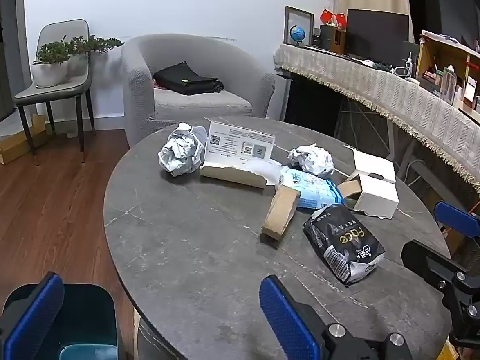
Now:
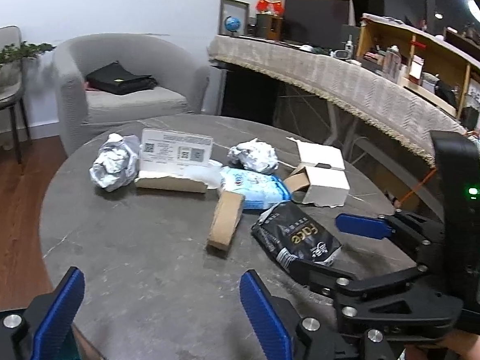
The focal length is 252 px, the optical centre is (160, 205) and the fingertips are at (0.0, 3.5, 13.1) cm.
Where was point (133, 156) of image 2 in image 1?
[200, 145]
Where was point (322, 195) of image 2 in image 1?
[372, 204]
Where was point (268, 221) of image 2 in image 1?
[320, 219]
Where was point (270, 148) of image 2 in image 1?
[327, 154]
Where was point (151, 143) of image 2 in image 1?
[218, 136]
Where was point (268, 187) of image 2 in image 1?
[323, 189]
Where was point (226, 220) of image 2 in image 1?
[281, 211]
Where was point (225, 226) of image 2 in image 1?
[279, 216]
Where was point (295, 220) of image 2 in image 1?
[345, 221]
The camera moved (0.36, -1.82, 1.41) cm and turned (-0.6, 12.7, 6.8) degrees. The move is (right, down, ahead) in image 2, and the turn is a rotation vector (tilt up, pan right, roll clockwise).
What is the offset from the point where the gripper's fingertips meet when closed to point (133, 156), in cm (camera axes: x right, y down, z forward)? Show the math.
In image 1: (200, 145)
Lens distortion: too large to triangulate
Depth by eye ≈ 24.1 cm
Right of the camera = (x − centre x) × depth / focal length = (133 − 160) × 24.1 / 252 = -2.6 cm
Down from the camera = (y − centre y) × depth / focal length = (156 − 205) × 24.1 / 252 = -4.7 cm
Offset = (right, down, depth) − fingertips = (-2.6, -4.7, 24.1) − (0.0, 3.5, 13.1) = (-2.6, -8.2, 11.0) cm
Between the fingers? no
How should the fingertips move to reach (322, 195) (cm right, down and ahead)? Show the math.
In image 1: (372, 204)
Lens distortion: too large to triangulate
Depth by eye ≈ 24.8 cm
Right of the camera ≈ 18.8 cm
Down from the camera ≈ -1.1 cm
Offset = (right, down, depth) − fingertips = (18.8, -1.1, 24.8) − (0.0, 3.5, 13.1) = (18.8, -4.6, 11.7) cm
Between the fingers? no
